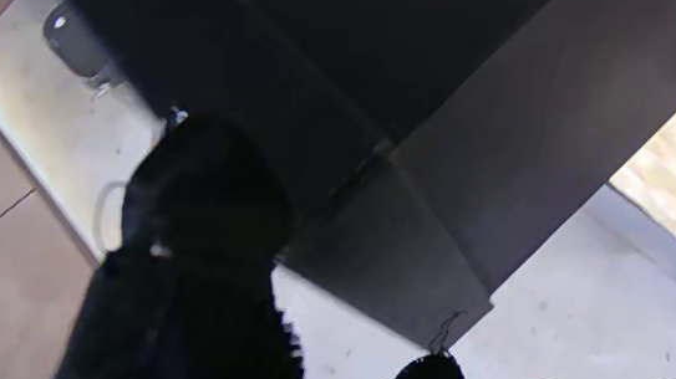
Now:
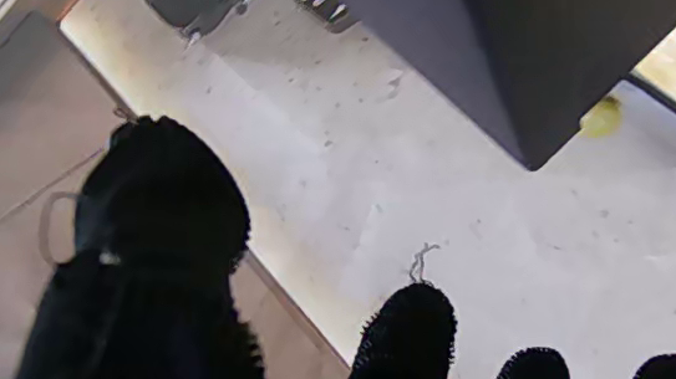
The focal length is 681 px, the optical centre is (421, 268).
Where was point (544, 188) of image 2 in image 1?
hidden
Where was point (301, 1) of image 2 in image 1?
hidden
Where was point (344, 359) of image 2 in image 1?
out of view
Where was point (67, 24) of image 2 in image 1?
out of view
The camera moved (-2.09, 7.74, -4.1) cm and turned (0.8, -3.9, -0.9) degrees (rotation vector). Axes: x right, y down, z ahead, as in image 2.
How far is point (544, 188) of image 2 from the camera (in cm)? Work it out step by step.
In image 1: hidden, so can't triangulate
Depth ≈ 55.1 cm
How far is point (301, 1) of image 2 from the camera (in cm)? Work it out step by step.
In image 1: hidden, so can't triangulate
Depth ≈ 73.0 cm
